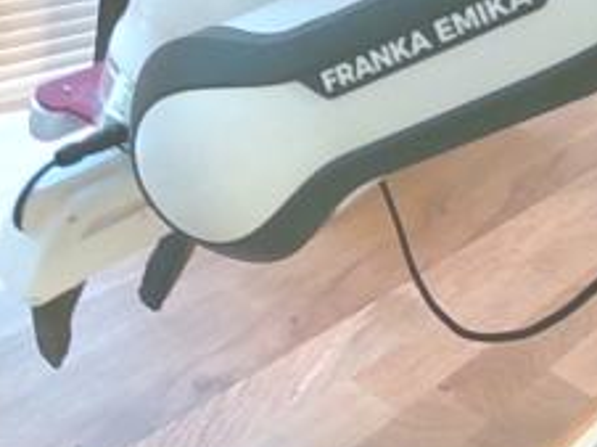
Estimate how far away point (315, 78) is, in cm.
38.4
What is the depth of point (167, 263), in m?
0.69
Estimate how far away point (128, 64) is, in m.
0.54
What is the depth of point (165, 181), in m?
0.42
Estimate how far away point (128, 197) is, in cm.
57.4
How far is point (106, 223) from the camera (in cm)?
57.0
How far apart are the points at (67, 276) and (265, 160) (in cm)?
21.6
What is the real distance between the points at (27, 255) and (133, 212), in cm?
6.8
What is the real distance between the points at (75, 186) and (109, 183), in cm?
2.0
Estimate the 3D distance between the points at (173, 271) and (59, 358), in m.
0.09
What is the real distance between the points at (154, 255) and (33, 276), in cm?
16.0
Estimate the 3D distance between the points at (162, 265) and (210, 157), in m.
0.31
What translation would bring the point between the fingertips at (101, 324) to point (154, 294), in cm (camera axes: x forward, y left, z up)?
2.1, -3.2, 1.5
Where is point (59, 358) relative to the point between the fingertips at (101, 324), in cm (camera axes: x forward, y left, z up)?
-4.4, 1.9, -1.2
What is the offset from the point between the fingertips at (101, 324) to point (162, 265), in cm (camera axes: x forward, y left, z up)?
0.7, -3.9, 3.7
